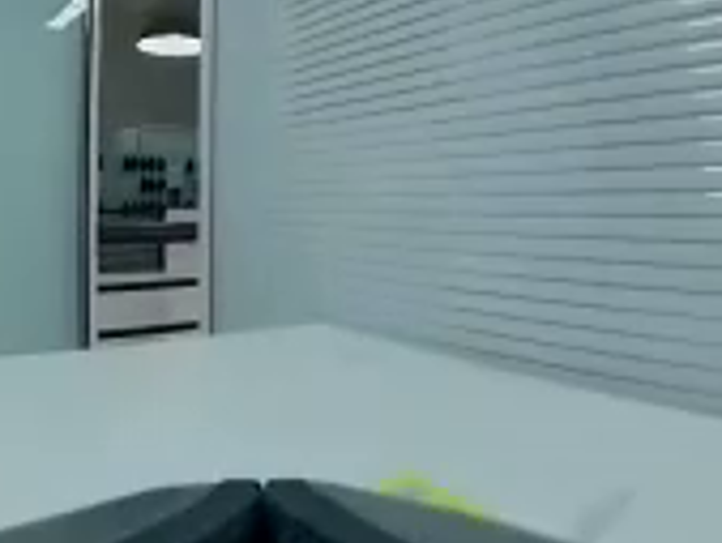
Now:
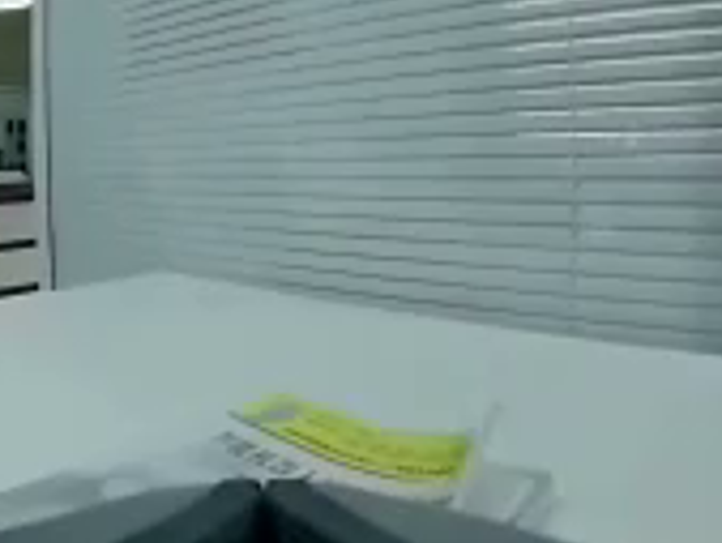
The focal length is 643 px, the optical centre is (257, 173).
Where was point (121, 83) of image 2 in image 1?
[288, 130]
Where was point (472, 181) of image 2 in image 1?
[649, 242]
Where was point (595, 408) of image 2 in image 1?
out of view
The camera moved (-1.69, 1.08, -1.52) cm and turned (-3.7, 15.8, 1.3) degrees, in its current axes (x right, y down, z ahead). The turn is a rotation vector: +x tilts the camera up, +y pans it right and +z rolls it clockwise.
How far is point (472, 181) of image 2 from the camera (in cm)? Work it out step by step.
In image 1: (649, 242)
Lens distortion: too large to triangulate
Depth by eye ≈ 64.4 cm
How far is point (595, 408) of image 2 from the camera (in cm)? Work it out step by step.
In image 1: out of view, so can't triangulate
Depth by eye ≈ 40.7 cm
